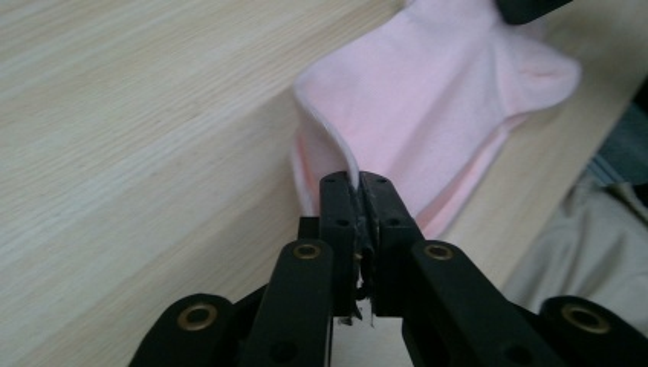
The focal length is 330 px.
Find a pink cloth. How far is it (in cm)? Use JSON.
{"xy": [414, 100], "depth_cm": 16.1}
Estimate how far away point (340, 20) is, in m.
0.178
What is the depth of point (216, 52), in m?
0.153
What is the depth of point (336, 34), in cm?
17.4
